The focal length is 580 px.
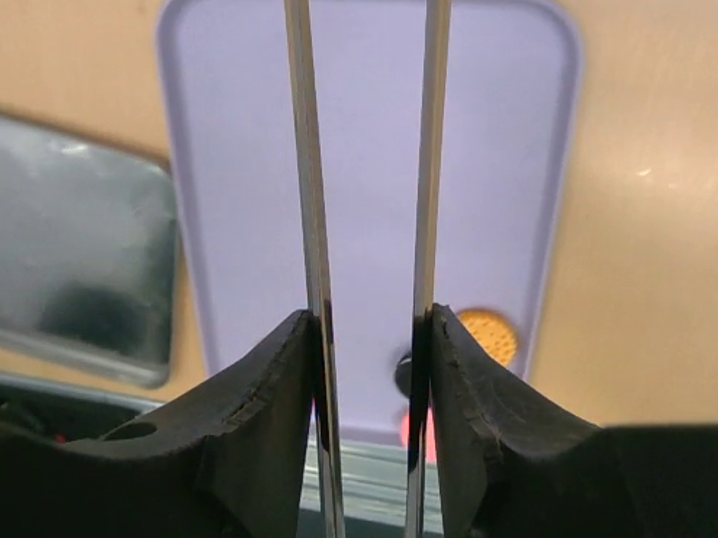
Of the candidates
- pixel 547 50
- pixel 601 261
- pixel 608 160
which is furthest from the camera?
pixel 601 261

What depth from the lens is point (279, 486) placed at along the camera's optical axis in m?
0.084

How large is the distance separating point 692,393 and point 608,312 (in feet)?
0.289

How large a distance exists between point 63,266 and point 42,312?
50mm

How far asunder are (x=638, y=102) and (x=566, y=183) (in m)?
0.056

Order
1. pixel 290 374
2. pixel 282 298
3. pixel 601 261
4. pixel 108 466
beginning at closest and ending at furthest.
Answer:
1. pixel 108 466
2. pixel 290 374
3. pixel 601 261
4. pixel 282 298

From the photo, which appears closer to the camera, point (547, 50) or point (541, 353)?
point (547, 50)

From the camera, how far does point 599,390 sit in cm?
37.9

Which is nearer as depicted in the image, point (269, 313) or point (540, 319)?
point (540, 319)

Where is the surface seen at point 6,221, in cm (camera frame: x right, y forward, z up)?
(-23.5, 39.3, 3.2)

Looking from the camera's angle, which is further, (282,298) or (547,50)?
(282,298)

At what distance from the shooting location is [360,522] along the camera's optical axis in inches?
19.20

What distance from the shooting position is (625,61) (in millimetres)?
277

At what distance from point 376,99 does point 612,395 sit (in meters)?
0.250

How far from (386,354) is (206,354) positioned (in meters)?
0.127

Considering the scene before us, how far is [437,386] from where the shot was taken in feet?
0.301

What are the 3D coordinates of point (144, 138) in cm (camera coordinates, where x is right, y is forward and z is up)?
(-12.8, 34.6, 7.8)

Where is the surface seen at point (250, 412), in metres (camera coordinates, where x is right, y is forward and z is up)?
(-0.015, 0.084, -0.020)

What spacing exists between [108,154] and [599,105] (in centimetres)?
28.6

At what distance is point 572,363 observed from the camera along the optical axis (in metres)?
0.371

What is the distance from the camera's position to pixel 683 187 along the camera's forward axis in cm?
30.2

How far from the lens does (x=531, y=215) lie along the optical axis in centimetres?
32.4

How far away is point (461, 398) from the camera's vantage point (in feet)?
0.290
